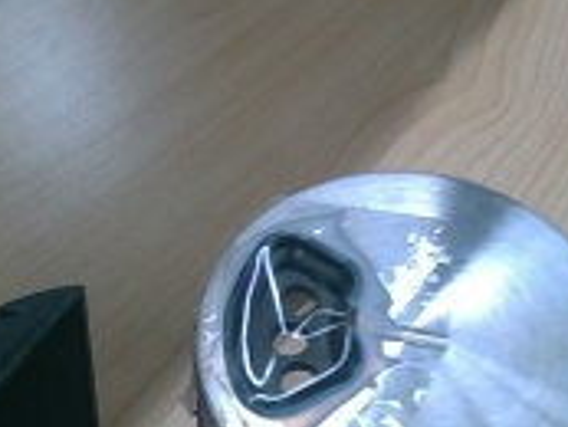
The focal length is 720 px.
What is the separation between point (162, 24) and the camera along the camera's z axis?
1.614 feet

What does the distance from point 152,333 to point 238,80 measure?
0.616 ft

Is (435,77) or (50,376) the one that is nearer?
(50,376)

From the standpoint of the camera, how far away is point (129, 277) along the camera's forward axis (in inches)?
13.62

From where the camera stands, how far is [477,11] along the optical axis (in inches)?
19.68

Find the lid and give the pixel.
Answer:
[421, 376]

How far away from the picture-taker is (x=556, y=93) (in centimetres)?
43.8

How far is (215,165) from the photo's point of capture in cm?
39.9

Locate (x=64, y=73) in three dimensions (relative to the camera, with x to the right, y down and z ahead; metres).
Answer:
(-0.136, -0.085, 0.456)

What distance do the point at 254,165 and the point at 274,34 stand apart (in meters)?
0.124

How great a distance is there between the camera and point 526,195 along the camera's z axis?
0.379 meters

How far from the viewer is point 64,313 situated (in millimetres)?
88

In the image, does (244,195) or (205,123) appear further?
(205,123)

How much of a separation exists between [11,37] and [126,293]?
0.764ft

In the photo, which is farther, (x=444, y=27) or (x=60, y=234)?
(x=444, y=27)

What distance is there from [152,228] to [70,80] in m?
0.137

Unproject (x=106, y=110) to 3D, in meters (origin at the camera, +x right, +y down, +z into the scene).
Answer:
(-0.104, -0.060, 0.431)

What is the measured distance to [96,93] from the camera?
0.442 metres
